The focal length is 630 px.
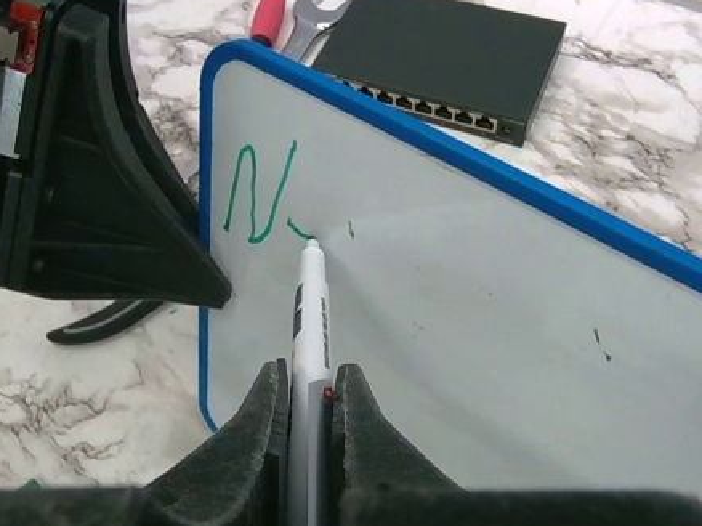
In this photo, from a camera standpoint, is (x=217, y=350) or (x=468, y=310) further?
(x=217, y=350)

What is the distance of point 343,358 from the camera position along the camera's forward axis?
235 mm

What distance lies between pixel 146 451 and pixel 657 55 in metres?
0.442

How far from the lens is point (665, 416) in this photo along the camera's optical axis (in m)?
0.159

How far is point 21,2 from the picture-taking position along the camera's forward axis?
173mm

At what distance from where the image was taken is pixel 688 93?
17.52 inches

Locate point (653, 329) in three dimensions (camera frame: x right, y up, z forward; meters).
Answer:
(0.074, -0.016, 0.152)

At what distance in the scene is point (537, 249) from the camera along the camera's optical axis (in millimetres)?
164

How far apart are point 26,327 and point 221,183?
0.234 m

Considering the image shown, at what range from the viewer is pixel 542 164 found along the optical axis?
0.423 metres

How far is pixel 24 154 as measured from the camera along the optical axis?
0.643 ft

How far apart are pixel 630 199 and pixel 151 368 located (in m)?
0.317

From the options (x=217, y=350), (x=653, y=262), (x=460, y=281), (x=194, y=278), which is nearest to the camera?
(x=653, y=262)

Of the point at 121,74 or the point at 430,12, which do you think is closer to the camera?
the point at 121,74

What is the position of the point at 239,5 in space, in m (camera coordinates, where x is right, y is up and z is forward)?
(-0.093, 0.215, 0.535)

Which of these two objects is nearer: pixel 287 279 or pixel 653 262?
pixel 653 262

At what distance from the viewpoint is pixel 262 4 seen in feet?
1.664

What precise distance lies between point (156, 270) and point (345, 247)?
8.1cm

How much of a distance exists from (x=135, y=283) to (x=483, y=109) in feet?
0.884

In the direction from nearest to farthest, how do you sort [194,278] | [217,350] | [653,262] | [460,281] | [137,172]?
[653,262], [460,281], [137,172], [194,278], [217,350]

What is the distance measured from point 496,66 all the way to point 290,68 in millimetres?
282

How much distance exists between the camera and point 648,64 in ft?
1.516

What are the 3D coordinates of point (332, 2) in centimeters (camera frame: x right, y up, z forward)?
(-1.5, 21.2, 52.4)
